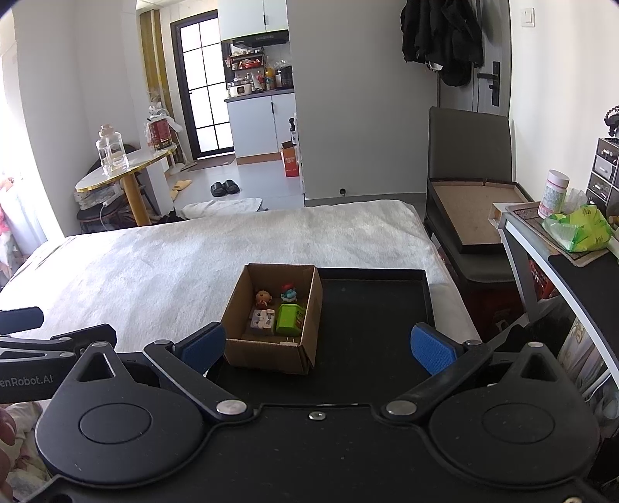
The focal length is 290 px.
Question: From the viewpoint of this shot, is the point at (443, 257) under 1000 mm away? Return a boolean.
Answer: True

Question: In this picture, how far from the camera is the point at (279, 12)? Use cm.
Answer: Around 201.9 cm.

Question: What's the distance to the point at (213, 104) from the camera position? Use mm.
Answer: Around 2894 mm.

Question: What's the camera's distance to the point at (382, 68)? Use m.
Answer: Around 1.412 m.

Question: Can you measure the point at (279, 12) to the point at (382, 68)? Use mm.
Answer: Around 1562 mm.

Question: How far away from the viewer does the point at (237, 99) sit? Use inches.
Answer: Around 96.9 in.

